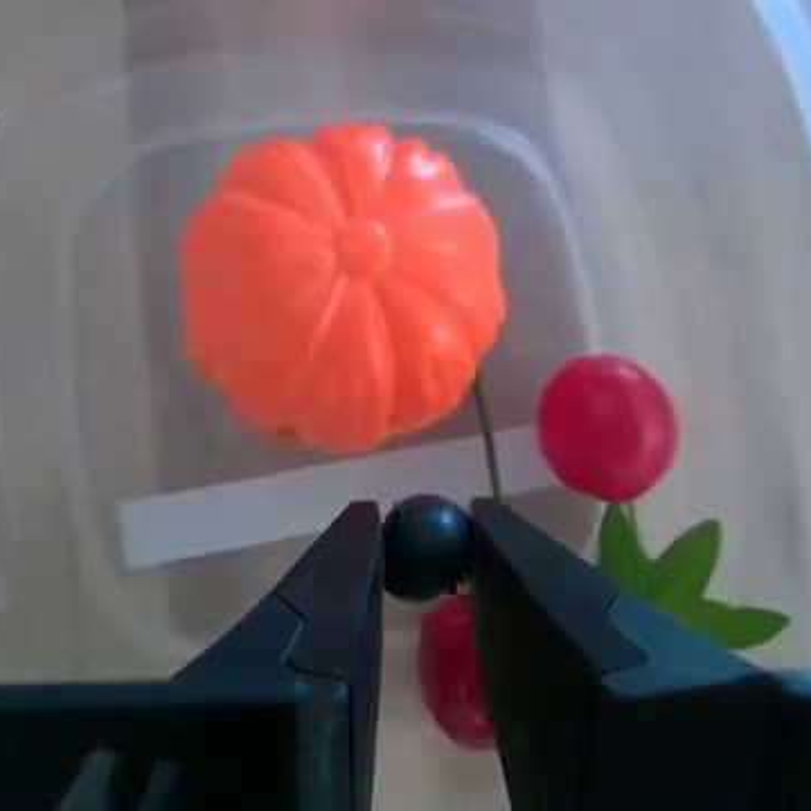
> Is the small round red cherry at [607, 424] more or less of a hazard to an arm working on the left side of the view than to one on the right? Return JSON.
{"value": "less"}
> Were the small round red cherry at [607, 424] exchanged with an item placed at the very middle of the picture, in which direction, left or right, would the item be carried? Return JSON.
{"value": "right"}
